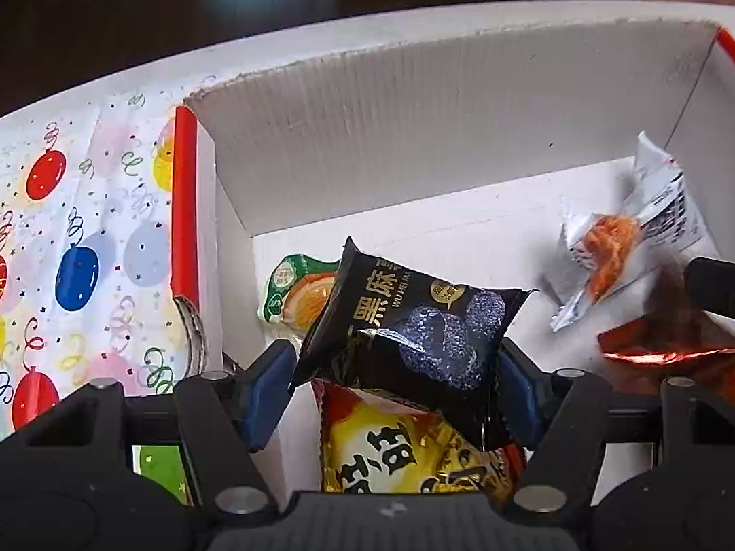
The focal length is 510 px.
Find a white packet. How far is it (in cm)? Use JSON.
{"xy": [606, 252], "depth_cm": 21.1}
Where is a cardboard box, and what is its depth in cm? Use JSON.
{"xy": [443, 151], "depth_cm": 26.3}
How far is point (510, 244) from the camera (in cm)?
27.6
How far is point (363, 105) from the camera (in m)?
0.228
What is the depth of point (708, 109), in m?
0.247
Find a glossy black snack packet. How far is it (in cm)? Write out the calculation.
Pixel: (414, 338)
Opposite edges: (320, 315), (494, 367)
Apparent size = sqrt((494 - 320)**2 + (367 - 315)**2) = 182 px
Actual size ~ 5.0 cm
Distance = focal length * actual size / apparent size = 510 * 5.0 / 182 = 14.0 cm
